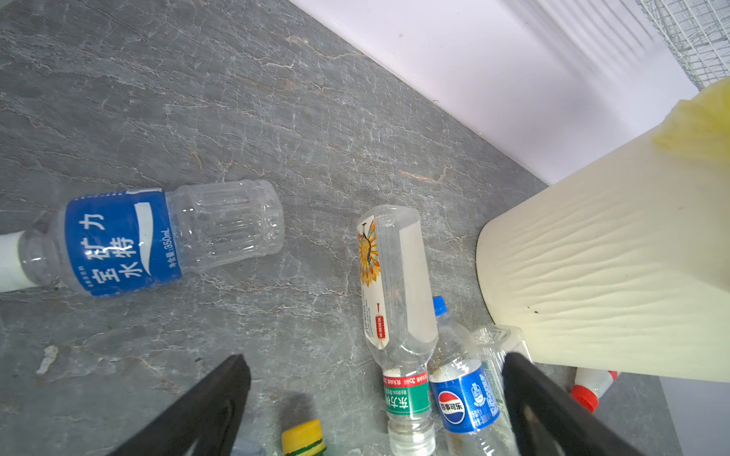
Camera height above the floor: 25.7 centimetres
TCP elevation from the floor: 16.3 centimetres
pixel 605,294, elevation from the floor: 14.3 centimetres
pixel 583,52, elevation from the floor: 18.2 centimetres
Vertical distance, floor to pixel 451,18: 10.2 centimetres
